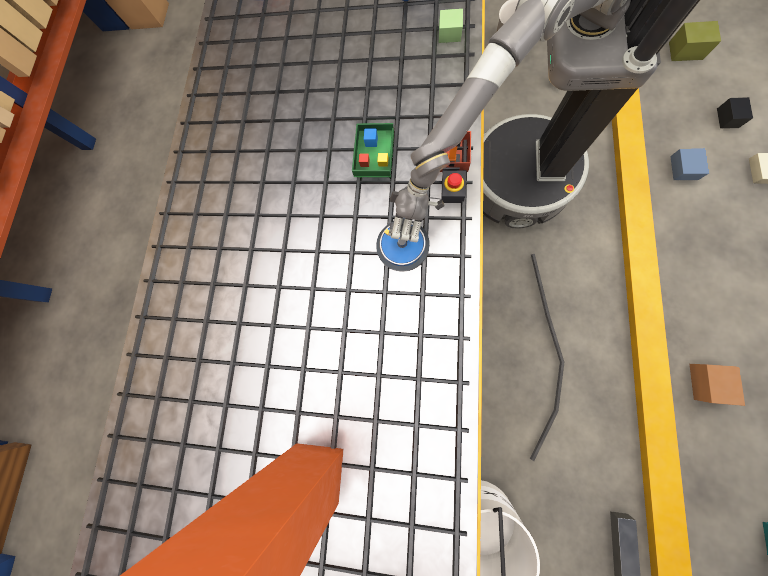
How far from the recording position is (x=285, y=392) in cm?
103.0

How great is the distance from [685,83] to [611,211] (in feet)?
3.261

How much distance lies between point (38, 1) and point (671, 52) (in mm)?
4006

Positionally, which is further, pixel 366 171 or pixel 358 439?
pixel 366 171

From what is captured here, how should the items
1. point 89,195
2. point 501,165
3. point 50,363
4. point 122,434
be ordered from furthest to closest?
1. point 89,195
2. point 50,363
3. point 501,165
4. point 122,434

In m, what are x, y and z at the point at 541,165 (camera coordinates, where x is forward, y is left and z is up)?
(1.565, -0.818, 0.636)

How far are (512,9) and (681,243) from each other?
1.786 meters

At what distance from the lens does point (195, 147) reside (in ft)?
4.215

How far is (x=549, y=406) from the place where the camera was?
5.271 ft

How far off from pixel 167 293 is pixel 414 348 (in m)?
0.965

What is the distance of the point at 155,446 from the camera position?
1.045m

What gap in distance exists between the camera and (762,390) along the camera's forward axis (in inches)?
59.40

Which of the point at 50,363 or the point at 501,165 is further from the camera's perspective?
the point at 50,363

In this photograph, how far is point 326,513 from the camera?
81.1 cm

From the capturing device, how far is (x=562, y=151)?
1.370 metres

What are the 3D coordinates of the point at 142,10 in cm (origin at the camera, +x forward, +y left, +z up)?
(240.1, 192.4, 221.1)

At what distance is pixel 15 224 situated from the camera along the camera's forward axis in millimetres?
2282

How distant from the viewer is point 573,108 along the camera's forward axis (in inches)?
48.93

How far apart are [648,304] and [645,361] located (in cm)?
30.2

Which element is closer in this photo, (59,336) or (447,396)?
(447,396)

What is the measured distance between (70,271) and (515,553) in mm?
3228

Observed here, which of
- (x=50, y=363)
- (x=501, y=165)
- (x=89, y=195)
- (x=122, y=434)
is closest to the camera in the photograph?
(x=122, y=434)

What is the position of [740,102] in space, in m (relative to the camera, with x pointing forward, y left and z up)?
(1.735, -2.053, 1.068)
